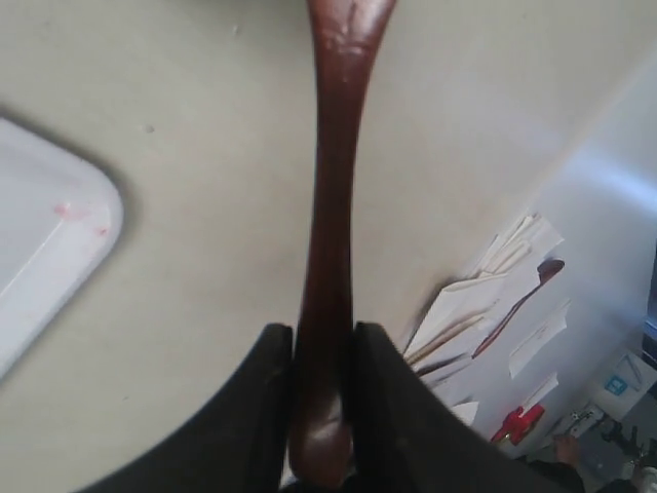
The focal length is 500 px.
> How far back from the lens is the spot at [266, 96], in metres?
0.220 m
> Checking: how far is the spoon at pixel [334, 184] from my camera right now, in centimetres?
9.9 cm
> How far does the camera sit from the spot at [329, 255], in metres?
0.101 m
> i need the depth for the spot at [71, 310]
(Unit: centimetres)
21.8 cm
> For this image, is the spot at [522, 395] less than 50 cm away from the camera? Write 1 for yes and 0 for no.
0
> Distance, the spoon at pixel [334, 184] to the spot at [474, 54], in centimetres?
23.1 cm
